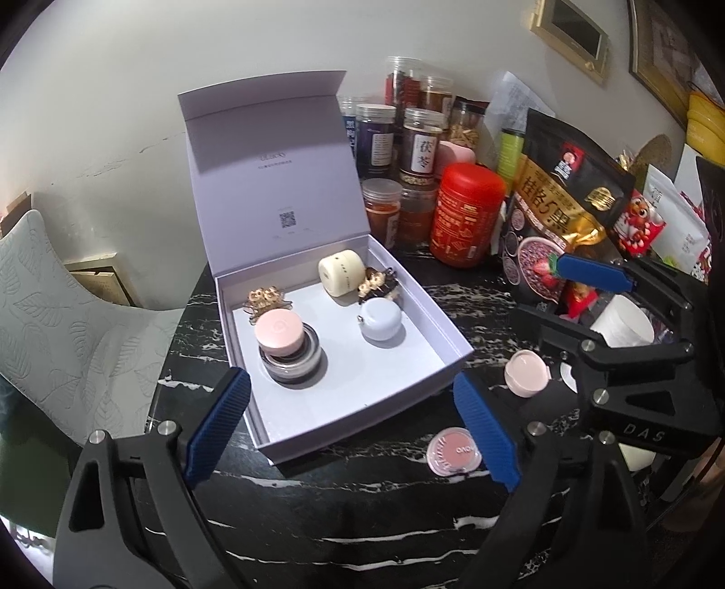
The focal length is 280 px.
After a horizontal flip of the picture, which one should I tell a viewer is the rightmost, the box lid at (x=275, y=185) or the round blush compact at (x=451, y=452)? The box lid.
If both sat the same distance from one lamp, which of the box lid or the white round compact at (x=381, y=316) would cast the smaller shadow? The white round compact.
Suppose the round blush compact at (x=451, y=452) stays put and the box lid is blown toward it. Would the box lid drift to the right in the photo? Yes.
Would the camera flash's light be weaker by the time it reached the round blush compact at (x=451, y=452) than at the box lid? No.
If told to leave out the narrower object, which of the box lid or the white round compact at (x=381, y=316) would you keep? The box lid.
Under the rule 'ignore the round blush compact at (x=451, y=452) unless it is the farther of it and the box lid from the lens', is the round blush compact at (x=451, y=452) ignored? Yes.
